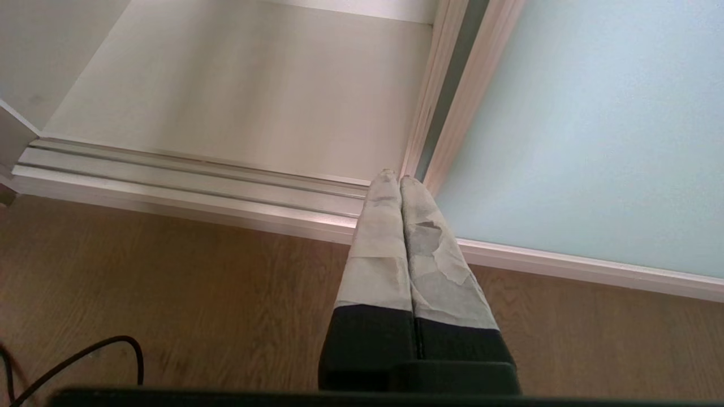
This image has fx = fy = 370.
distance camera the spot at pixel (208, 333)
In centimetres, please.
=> Close to 59.0 centimetres.
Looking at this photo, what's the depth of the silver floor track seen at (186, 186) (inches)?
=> Depth: 24.9 inches.
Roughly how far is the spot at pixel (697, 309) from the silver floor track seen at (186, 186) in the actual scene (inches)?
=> Around 38.0 inches.
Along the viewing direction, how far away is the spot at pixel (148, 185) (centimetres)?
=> About 63.0 centimetres.
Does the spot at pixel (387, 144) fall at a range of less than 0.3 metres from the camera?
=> no
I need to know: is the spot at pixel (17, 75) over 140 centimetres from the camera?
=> no
